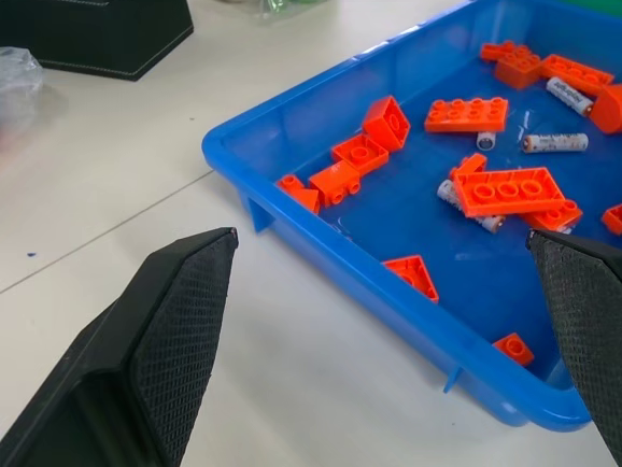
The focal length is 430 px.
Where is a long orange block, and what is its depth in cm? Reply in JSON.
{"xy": [479, 114], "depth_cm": 31.3}
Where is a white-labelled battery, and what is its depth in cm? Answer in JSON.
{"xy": [491, 224], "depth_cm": 25.6}
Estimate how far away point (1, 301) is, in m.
0.238
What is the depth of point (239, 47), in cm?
45.1
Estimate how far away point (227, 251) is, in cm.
9.6
